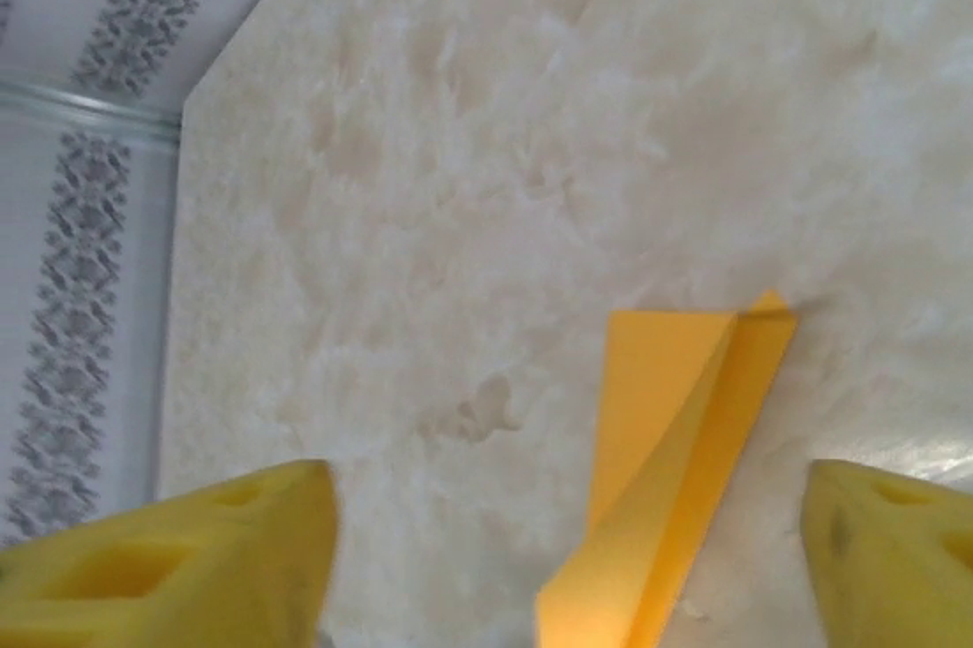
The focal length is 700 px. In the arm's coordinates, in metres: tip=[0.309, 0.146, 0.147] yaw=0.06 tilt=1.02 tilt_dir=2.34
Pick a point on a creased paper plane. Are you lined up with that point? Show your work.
Creased paper plane: at (682, 419)
Where the gripper would land if lowered vertically: (940, 452)
Offset right in the image ~ -0.071 m
Offset up in the image ~ 0.009 m
Image right, in the arm's axes = (cos(yaw), sin(yaw)) = (cos(0.06), sin(0.06)) = (0.998, 0.060)
Image up, in the arm's axes = (-sin(yaw), cos(yaw)) = (-0.060, 0.998)
Move = offset right * image right + offset up * image up = -0.071 * (0.998, 0.060) + 0.009 * (-0.060, 0.998) = (-0.071, 0.005) m
Target = tip + move = (0.309, 0.146) + (-0.071, 0.005) = (0.238, 0.151) m
Length of the move = sqrt((-0.071)**2 + 0.005**2) = 0.071 m
Lined up (within 0.02 m)? 0.071 >= 0.02, so no
